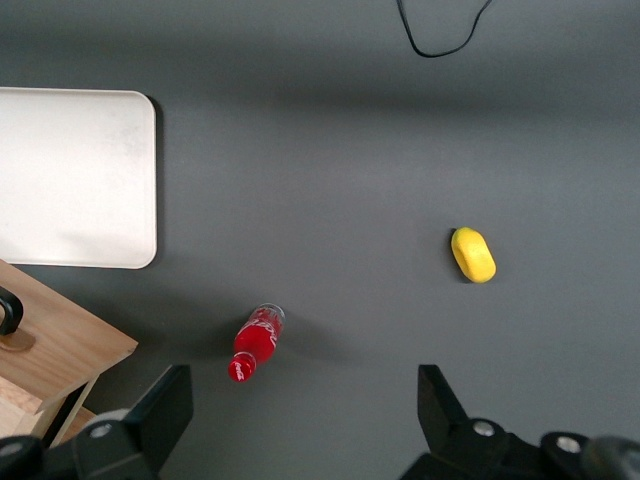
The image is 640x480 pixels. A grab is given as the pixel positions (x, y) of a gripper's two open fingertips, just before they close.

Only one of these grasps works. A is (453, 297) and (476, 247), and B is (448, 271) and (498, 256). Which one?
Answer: B

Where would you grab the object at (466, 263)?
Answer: [[461, 280], [482, 229]]

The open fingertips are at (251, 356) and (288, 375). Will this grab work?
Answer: No

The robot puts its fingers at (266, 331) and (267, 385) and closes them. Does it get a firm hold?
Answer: No

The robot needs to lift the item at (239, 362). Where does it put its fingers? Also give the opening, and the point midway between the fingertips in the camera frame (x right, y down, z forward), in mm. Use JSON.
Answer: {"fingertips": [[227, 350], [264, 369]], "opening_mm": 49, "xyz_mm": [-92, 141, 453]}

